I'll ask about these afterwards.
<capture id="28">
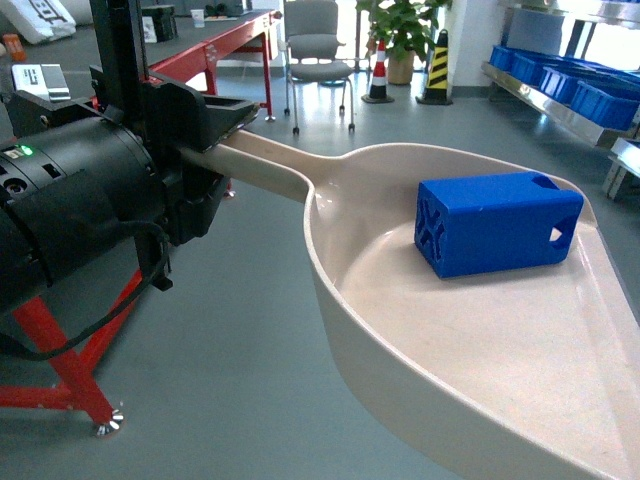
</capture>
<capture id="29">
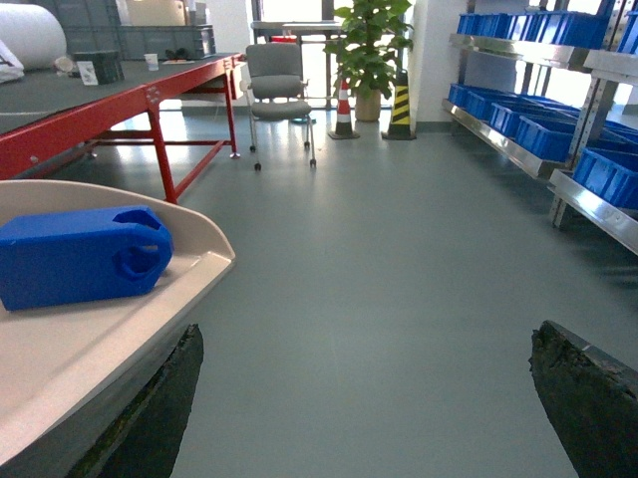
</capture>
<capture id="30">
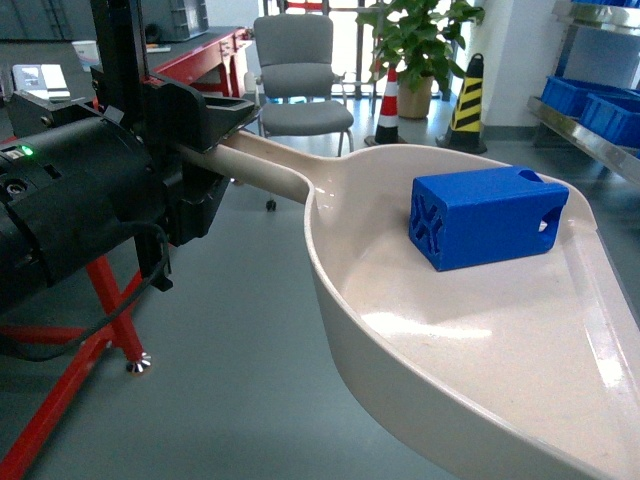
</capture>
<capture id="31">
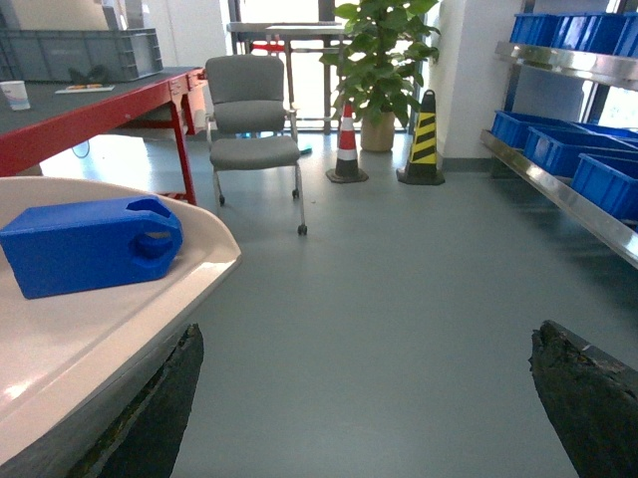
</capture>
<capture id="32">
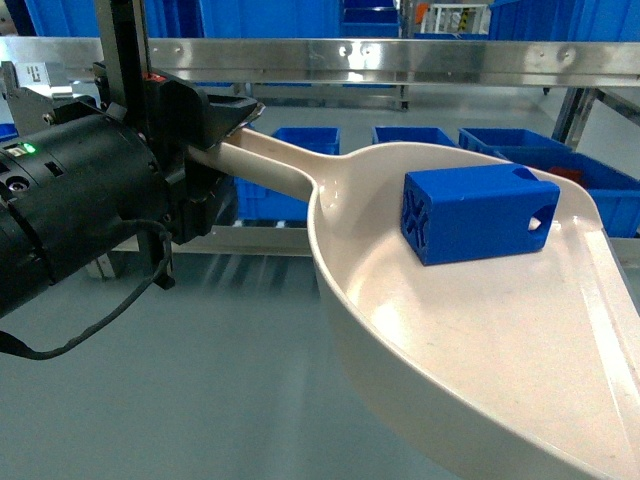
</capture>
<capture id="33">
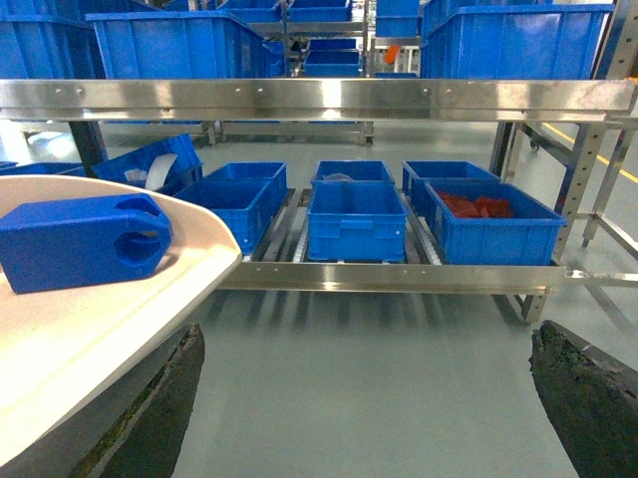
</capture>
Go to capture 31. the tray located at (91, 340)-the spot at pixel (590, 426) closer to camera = spot at pixel (590, 426)
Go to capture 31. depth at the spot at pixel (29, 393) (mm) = 192
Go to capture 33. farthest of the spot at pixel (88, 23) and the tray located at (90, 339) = spot at pixel (88, 23)
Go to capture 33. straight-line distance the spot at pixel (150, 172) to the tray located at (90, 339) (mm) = 1572
